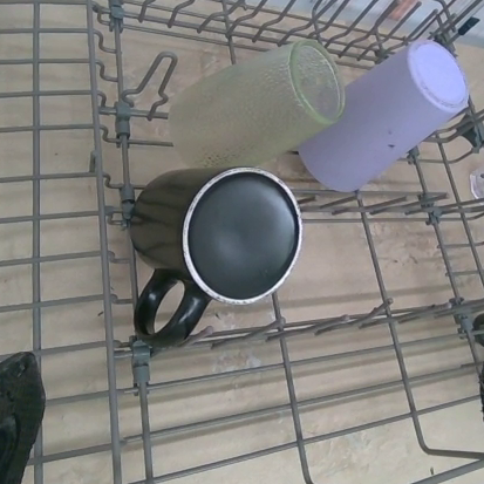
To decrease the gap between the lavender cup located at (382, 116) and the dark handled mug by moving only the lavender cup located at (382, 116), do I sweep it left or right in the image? left
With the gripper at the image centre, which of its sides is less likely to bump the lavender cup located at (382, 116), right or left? left
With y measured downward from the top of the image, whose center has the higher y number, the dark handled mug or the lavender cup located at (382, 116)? the dark handled mug
